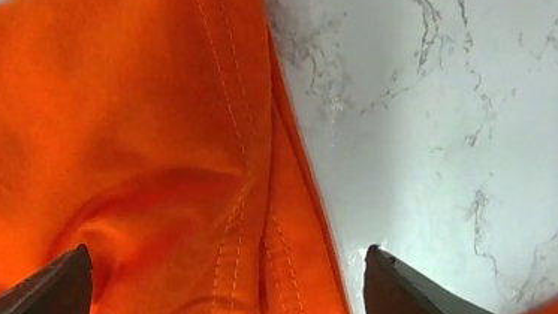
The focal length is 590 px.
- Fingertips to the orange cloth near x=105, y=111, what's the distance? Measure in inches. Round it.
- 2 inches
